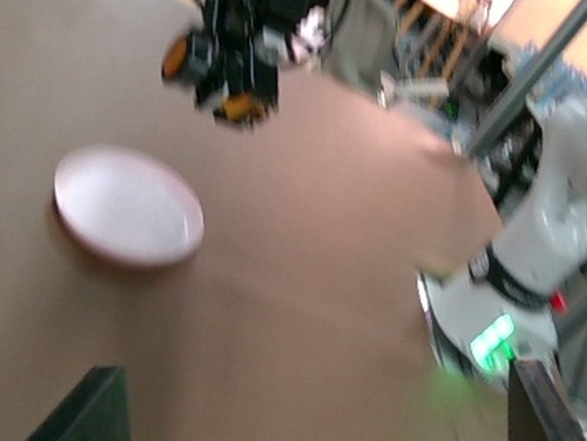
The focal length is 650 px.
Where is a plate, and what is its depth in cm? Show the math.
Position in the image: (127, 205)
Edges: (57, 207), (200, 207)
Apparent size = 200 − 57 = 143 px
Physical size ≈ 18.1 cm
Distance = focal length × physical size / apparent size = 650 × 18.1 / 143 = 82.3 cm
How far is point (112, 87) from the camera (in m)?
1.03
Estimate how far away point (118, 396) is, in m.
0.15
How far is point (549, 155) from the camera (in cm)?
96.3
